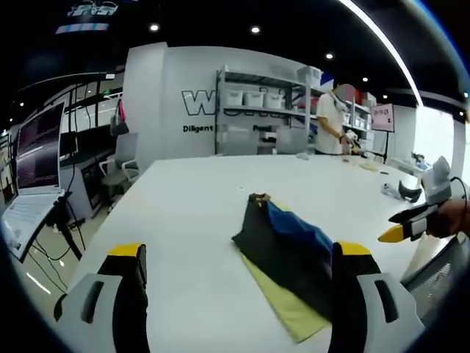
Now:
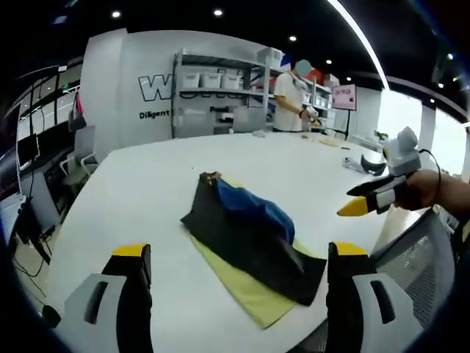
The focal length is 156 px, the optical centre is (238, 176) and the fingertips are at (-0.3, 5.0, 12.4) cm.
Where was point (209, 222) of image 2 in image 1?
[259, 243]
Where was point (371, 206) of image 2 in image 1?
[406, 233]
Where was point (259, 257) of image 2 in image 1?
[305, 279]
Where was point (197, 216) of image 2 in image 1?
[247, 236]
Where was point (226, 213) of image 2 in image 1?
[276, 236]
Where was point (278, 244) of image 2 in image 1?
[323, 268]
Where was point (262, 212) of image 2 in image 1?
[312, 238]
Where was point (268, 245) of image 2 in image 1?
[314, 269]
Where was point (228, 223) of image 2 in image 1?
[278, 246]
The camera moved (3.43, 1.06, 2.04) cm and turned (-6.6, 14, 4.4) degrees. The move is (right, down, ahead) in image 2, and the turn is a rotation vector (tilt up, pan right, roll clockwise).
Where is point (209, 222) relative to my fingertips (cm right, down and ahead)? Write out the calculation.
Same point in image 1: (259, 243)
Lens distortion: too large to triangulate
Depth by eye ~ 29.6 cm
Right of the camera ~ -5.8 cm
Down from the camera ~ 9.1 cm
From the fingertips = (right, down, depth) - fingertips = (-5.8, 9.1, 29.6) - (-0.3, 5.0, 12.4) = (-5.5, 4.1, 17.2) cm
Would closing now pinch that exact spot? no
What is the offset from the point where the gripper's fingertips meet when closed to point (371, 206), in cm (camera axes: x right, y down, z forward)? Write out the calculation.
Same point in image 1: (406, 233)
Lens distortion: too large to triangulate
Depth by eye ~ 16.2 cm
Right of the camera ~ 19.1 cm
Down from the camera ~ 4.3 cm
From the fingertips = (right, down, depth) - fingertips = (19.1, 4.3, 16.2) - (-0.3, 5.0, 12.4) = (19.4, -0.7, 3.8) cm
Would closing now pinch that exact spot? no
